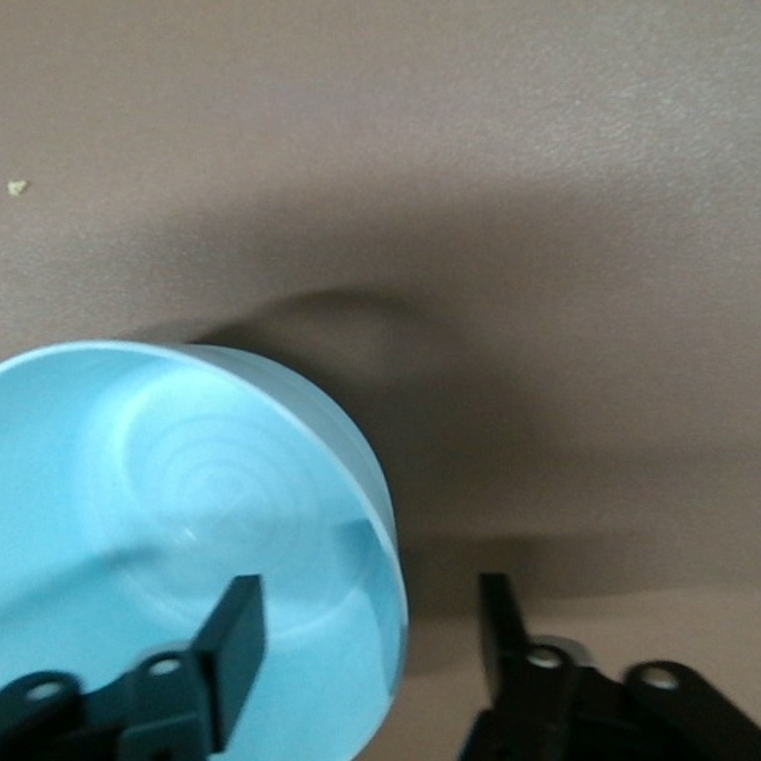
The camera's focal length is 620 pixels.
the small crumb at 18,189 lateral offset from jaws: 9.3 centimeters left
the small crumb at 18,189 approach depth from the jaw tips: 1.0 centimeters
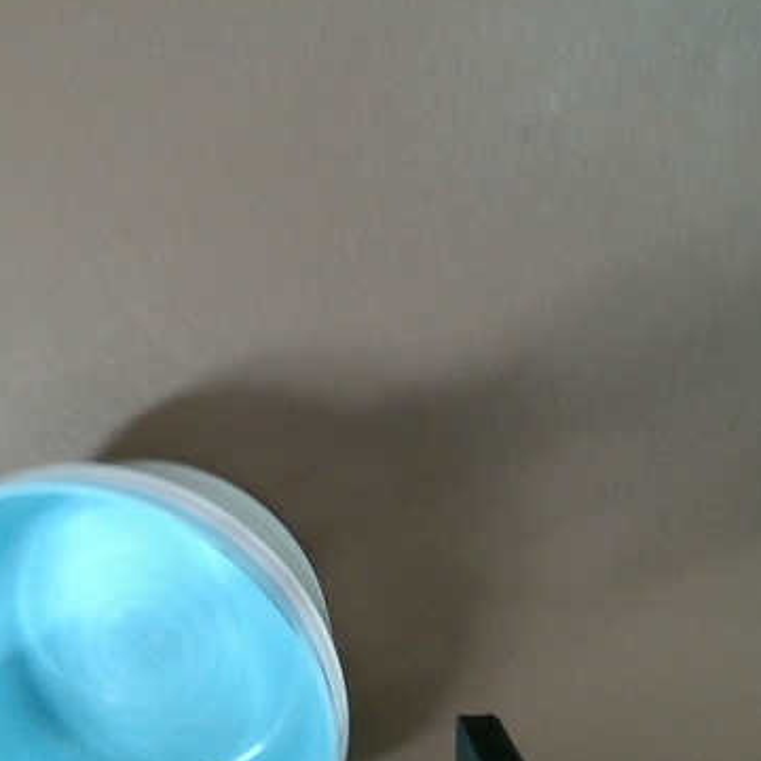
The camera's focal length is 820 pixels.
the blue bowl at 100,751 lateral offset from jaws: 3.7 centimeters left
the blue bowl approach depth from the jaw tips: 6.1 centimeters
